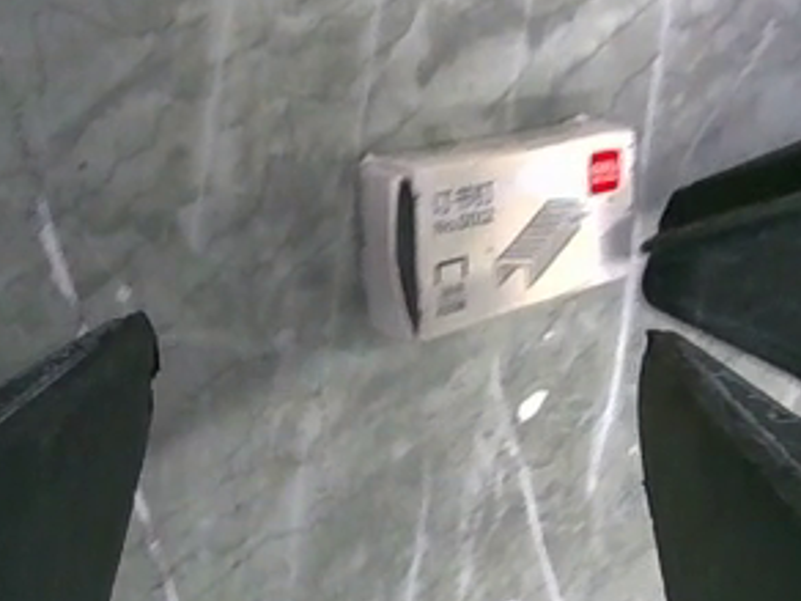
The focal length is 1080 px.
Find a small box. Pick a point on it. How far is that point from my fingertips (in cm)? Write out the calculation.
Where the fingertips would meet: pixel (392, 349), depth: about 14.9 cm
Small box: pixel (484, 229), depth: about 19.2 cm
Ahead = object depth - fingertip depth = 19.2 - 14.9 = 4.3 cm
Right of the fingertips: about 1.5 cm
Down from the fingertips: about -1.6 cm
Straight-line distance = sqrt(ahead^2 + right^2 + down^2) = sqrt(4.3^2 + 1.5^2 + (-1.6)^2) = 4.8 cm
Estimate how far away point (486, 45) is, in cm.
20.6
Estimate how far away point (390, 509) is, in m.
0.212
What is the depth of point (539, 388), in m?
0.231
